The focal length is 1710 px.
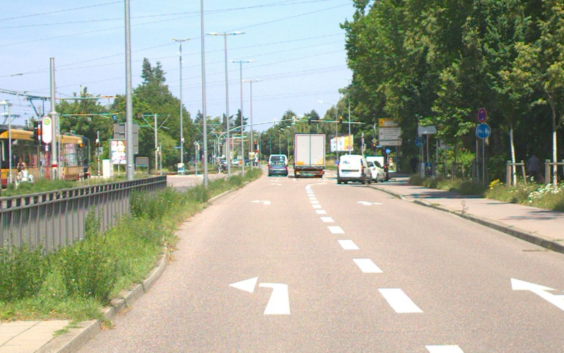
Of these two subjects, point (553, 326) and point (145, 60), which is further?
point (145, 60)

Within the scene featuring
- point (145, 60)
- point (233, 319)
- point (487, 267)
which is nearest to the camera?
point (233, 319)

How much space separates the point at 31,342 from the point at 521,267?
12.0 metres

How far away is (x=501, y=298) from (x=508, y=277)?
3418 millimetres

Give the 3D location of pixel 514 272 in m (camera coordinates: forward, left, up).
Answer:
(22.35, -3.05, -1.25)

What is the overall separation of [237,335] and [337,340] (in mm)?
927

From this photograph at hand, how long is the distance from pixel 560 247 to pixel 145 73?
15.6 metres

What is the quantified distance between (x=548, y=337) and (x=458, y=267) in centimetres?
924

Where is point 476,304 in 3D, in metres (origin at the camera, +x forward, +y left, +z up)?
(17.58, -2.01, -1.31)

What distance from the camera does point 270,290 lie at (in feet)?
63.4

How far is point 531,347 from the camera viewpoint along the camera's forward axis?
532 inches

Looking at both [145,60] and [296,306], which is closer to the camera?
[296,306]

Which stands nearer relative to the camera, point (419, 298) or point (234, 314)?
point (234, 314)

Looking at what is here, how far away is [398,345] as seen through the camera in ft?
44.6

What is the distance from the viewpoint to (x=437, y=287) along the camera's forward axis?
65.9 ft

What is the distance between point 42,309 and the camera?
49.3ft

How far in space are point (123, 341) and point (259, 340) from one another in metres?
1.11

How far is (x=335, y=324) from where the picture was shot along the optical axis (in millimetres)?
15361

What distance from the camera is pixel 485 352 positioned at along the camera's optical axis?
518 inches

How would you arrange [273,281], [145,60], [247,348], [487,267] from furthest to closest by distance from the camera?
1. [145,60]
2. [487,267]
3. [273,281]
4. [247,348]

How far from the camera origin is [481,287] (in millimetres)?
19824

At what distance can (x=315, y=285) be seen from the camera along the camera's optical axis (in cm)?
1999

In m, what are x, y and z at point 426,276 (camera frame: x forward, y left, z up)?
(21.41, -1.81, -1.24)
